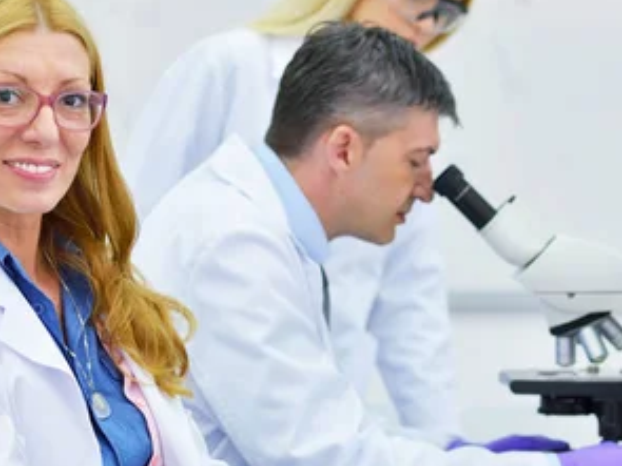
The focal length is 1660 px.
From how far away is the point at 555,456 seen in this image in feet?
6.96

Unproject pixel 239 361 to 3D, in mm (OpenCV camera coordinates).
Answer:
(-88, 158, 2039)

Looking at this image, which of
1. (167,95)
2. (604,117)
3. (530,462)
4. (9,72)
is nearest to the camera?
(9,72)

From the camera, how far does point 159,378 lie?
5.84ft

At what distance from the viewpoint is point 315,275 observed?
2.20 metres

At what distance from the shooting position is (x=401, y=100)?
7.21 ft

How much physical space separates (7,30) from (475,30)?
7.85ft

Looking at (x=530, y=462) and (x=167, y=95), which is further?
(x=167, y=95)

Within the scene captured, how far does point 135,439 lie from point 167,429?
0.04 meters

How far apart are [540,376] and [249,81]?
37.7 inches

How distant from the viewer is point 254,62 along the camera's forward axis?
9.80 feet

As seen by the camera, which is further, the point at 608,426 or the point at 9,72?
the point at 608,426

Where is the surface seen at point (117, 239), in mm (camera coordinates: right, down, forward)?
(-212, 7, 1821)

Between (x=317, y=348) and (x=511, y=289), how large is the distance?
6.22ft

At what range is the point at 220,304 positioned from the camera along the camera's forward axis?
2.07 meters

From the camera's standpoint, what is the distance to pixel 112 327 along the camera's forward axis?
1774 millimetres

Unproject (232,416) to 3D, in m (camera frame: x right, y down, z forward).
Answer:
(-0.10, 0.23, 2.05)

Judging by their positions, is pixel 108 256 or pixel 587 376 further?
pixel 587 376

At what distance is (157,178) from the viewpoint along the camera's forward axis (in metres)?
3.08

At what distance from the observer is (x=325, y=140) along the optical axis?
2.21 metres

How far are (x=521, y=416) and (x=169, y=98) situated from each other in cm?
88

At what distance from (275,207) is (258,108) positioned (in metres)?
0.84

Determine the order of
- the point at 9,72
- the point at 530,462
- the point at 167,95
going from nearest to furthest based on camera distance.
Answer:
the point at 9,72 < the point at 530,462 < the point at 167,95
